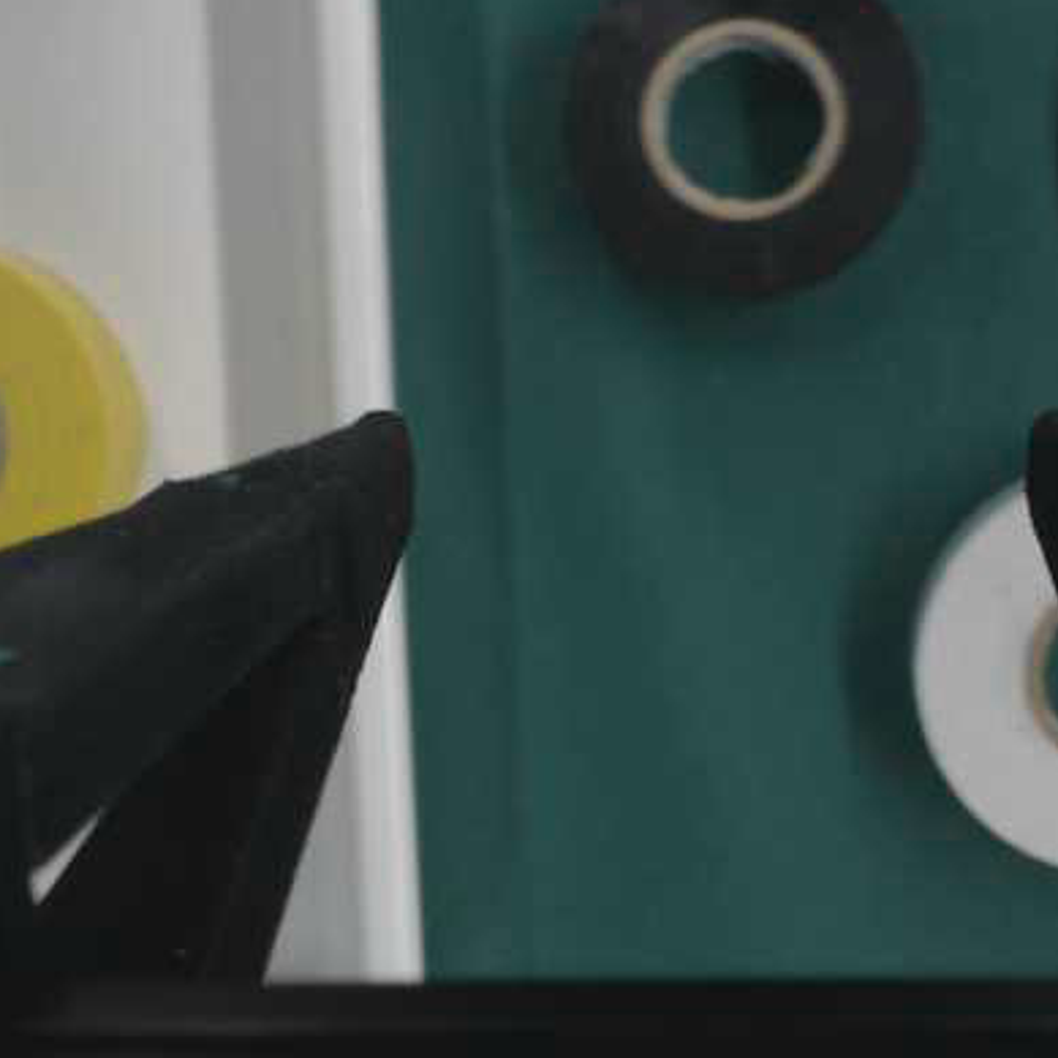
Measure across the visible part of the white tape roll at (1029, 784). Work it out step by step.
Actual span ≈ 6.3 cm
Edge pixels: (951, 544), (1054, 863)
Span in the image = √((1054 − 951)² + (863 − 544)²) = 335 px
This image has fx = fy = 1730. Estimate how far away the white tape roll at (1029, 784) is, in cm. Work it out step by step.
Depth = focal length × actual span ÷ span in the image = 1730 × 6.3 ÷ 335 = 32.5 cm
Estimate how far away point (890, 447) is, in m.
0.341
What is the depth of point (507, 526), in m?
0.344
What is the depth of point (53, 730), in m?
0.093
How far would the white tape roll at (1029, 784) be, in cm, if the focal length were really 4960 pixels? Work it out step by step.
Depth = focal length × actual span ÷ span in the image = 4960 × 6.3 ÷ 335 = 93.3 cm
